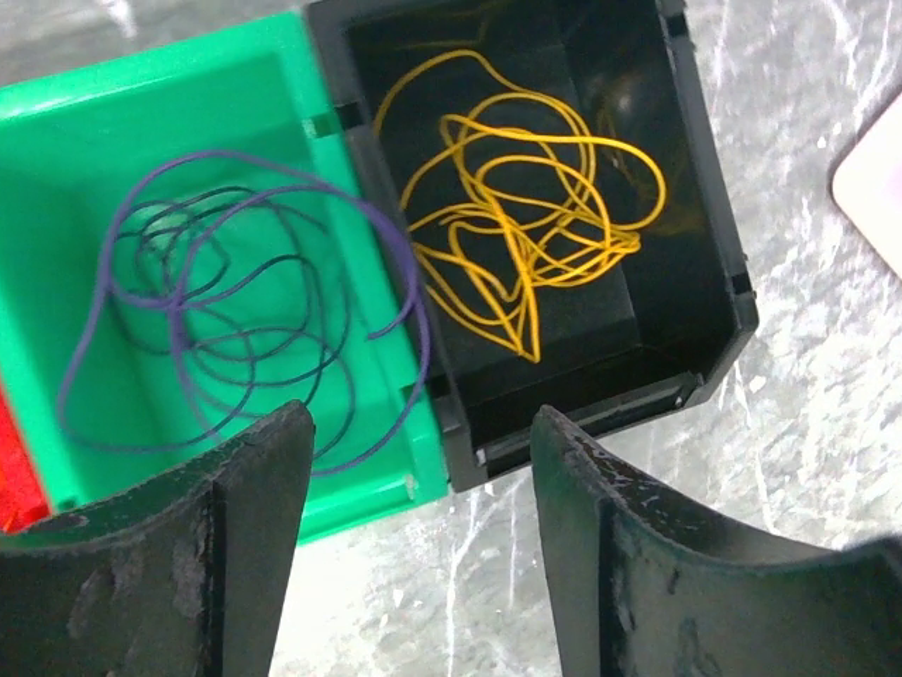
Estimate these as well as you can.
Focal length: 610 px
Is the black bin located at (709, 212) closer to the image's right edge than to its left edge?
Options: yes | no
=> yes
Which way should the wrist camera pan, right or left, to bring the green bin located at (19, 184) to the middle of the image?
Options: right | left
=> left
Pushing it toward the image centre, which direction does the green bin located at (19, 184) go: left or right?
Options: right | left
=> right
